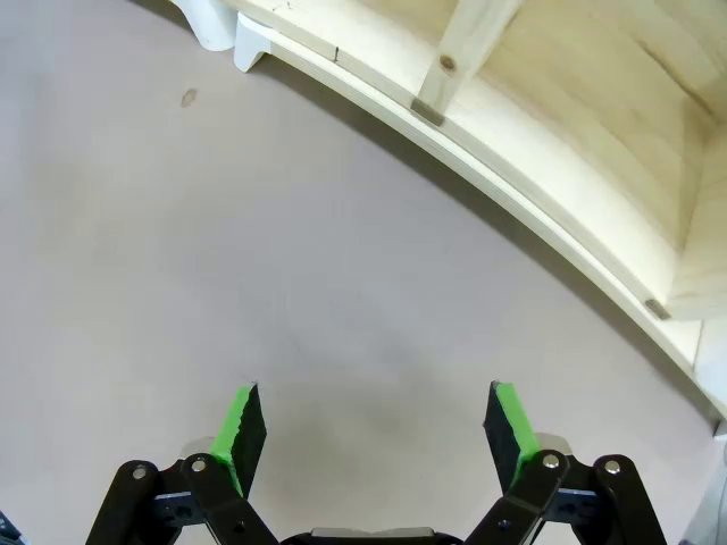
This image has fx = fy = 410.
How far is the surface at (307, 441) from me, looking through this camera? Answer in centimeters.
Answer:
23.8 cm
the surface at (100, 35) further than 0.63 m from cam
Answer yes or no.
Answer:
No
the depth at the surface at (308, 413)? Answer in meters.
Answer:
0.241 m
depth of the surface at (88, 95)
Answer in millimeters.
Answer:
254 mm
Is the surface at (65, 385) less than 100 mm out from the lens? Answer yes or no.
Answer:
No
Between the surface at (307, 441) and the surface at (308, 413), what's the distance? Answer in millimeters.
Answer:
17 mm
